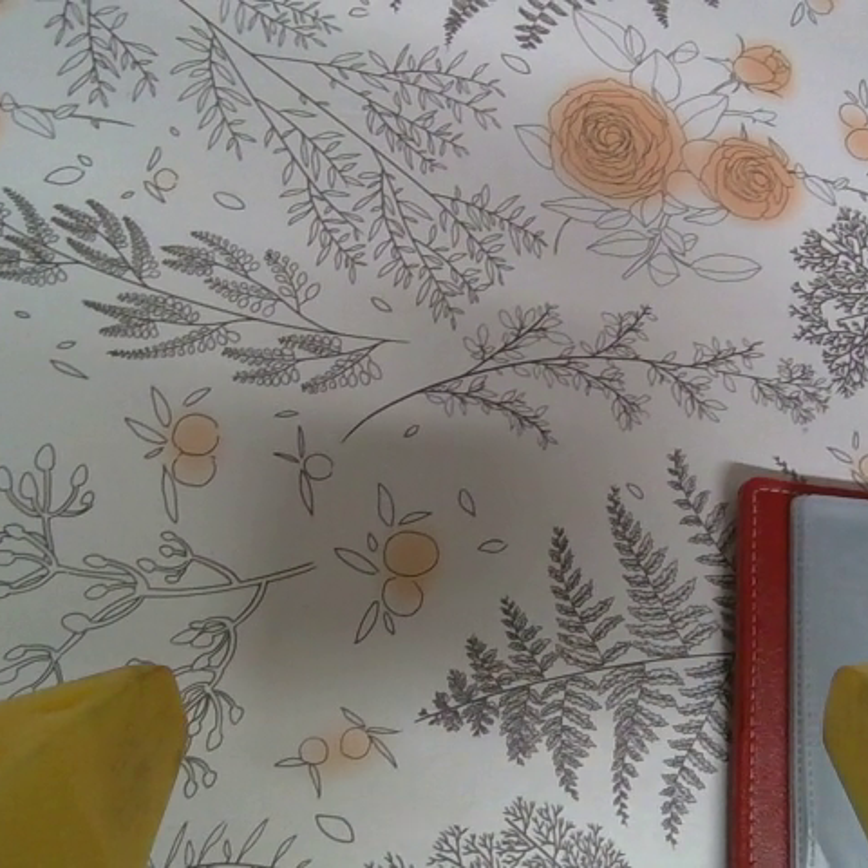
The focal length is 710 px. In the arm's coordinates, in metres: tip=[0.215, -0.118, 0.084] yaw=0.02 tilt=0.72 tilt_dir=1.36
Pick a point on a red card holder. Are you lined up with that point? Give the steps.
Red card holder: pixel (758, 818)
Going straight down, the gripper lands at: (468, 659)
Error right in the picture ≈ 0.067 m
Error up in the picture ≈ -0.037 m
Picture right, in the arm's axes = (cos(yaw), sin(yaw)) = (cos(0.02), sin(0.02)) = (1.000, 0.020)
Picture up, in the arm's axes = (-sin(yaw), cos(yaw)) = (-0.020, 1.000)
Move = error right × picture right + error up × picture up = 0.067 × (1.000, 0.020) + (-0.037) × (-0.020, 1.000) = (0.068, -0.036) m
New position = tip + move = (0.215, -0.118) + (0.068, -0.036) = (0.283, -0.154) m
Distance to move = √(0.068² + (-0.036)²) = 0.077 m
Lined up (within 0.02 m)? 0.077 ≥ 0.02, so no
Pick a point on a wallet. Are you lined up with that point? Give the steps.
Wallet: pixel (850, 577)
Going straight down, the gripper lands at: (468, 659)
Error right in the picture ≈ 0.093 m
Error up in the picture ≈ 0.017 m
Picture right, in the arm's axes = (cos(yaw), sin(yaw)) = (cos(0.02), sin(0.02)) = (1.000, 0.020)
Picture up, in the arm's axes = (-sin(yaw), cos(yaw)) = (-0.020, 1.000)
Move = error right × picture right + error up × picture up = 0.093 × (1.000, 0.020) + 0.017 × (-0.020, 1.000) = (0.093, 0.019) m
New position = tip + move = (0.215, -0.118) + (0.093, 0.019) = (0.308, -0.099) m
Distance to move = √(0.093² + 0.019²) = 0.095 m
Lined up (within 0.02 m)? 0.095 ≥ 0.02, so no
